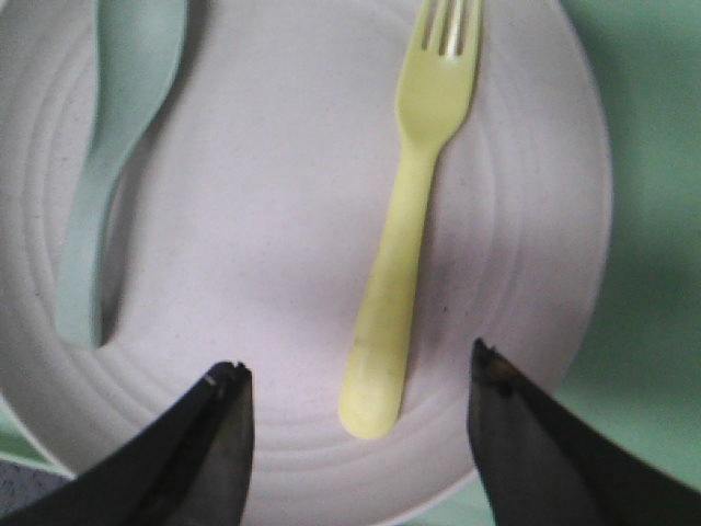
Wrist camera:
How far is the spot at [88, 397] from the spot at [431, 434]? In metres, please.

0.131 m or so.

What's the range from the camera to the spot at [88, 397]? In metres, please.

I'd estimate 0.209 m.

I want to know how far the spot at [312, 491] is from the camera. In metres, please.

Estimated at 0.192 m.

